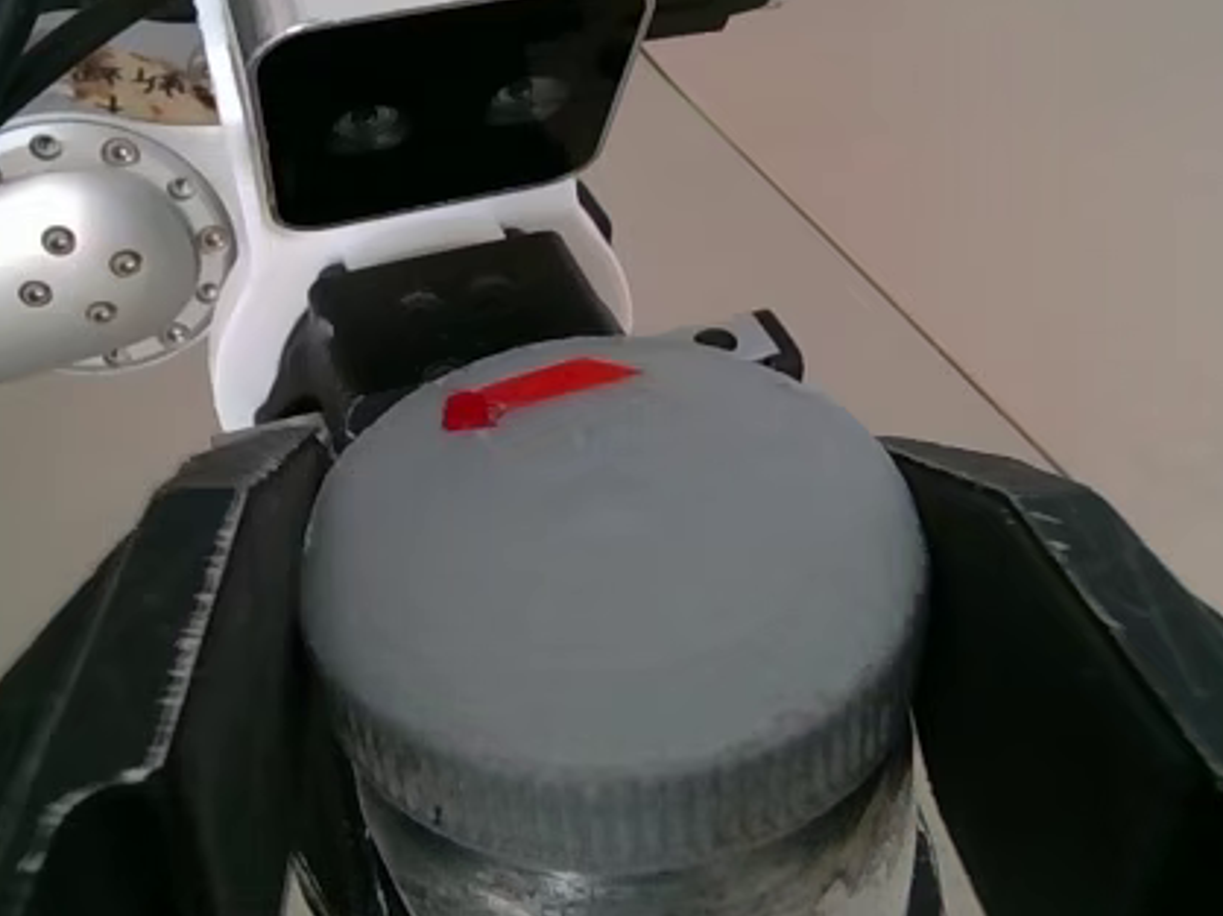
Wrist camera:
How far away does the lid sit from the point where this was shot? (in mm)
About 81 mm from the camera.
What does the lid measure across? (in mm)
Probably around 43 mm.
